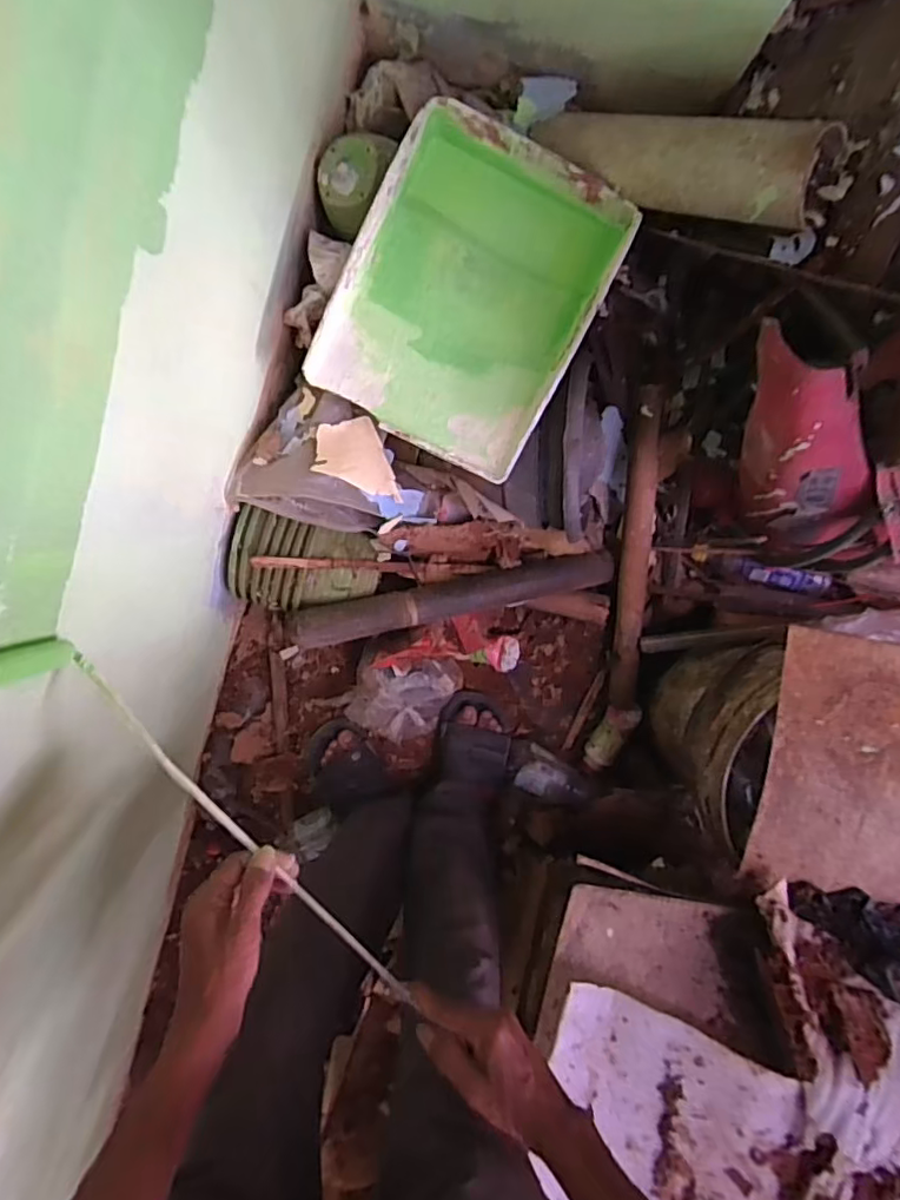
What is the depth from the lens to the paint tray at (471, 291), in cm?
78.7
